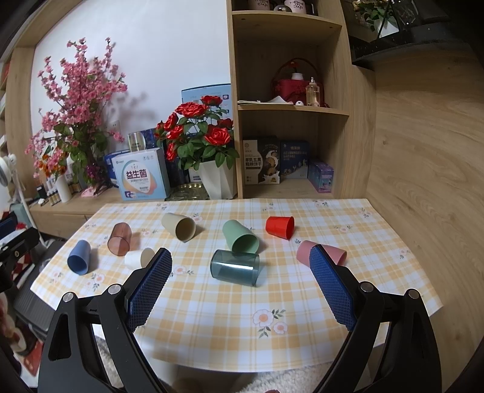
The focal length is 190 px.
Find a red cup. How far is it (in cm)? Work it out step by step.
Location: (281, 227)
Edge pixels: (279, 216), (279, 237)
Apparent size = 237 - 216 = 21 px
True size ≈ 5.5 cm
Distance from the camera = focal length × true size / apparent size = 190 × 5.5 / 21 = 49.8 cm
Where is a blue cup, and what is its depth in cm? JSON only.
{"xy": [81, 248], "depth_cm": 38.4}
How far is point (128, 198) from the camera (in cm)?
84.8
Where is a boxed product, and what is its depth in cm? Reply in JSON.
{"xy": [261, 153], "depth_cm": 84.3}
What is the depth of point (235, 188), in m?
0.782
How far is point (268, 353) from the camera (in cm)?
23.0
